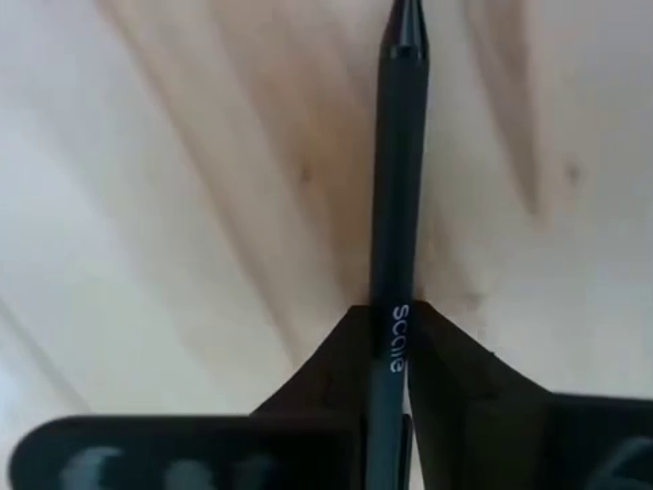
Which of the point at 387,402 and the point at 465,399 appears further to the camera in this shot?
the point at 387,402

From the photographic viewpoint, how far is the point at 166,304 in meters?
0.109

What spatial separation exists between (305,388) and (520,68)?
0.241 feet

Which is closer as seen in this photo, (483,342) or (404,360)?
(404,360)

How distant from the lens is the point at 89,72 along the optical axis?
88 millimetres

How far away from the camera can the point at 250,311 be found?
0.109 m

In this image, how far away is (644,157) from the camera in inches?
3.69

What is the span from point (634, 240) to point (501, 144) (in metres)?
0.040

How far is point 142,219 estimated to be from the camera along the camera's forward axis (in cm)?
10.0

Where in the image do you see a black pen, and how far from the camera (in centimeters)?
[397, 177], 9.0 centimeters

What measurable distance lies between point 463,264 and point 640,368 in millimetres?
59

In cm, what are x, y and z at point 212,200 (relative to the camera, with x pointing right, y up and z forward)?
(-2.5, 1.0, 9.8)

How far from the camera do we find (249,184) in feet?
0.318

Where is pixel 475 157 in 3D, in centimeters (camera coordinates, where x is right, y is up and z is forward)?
(3.2, 1.9, 9.4)

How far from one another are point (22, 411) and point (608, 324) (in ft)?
0.516

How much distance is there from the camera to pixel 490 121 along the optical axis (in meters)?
0.092

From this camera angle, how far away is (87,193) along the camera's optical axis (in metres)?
0.098

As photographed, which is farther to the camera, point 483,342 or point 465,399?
point 483,342
